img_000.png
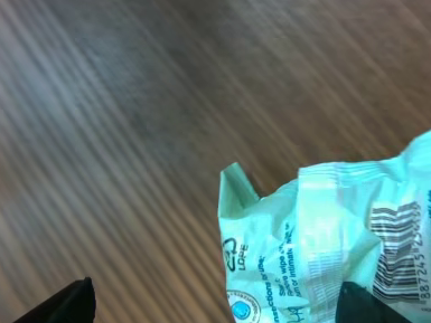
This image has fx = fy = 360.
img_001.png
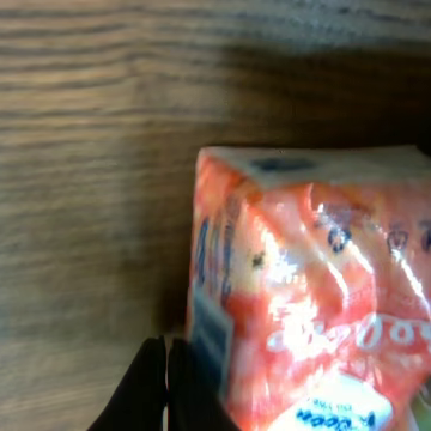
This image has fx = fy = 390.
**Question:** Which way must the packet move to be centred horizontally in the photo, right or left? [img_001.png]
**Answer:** Left

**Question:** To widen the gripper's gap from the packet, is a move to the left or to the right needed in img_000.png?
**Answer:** Left

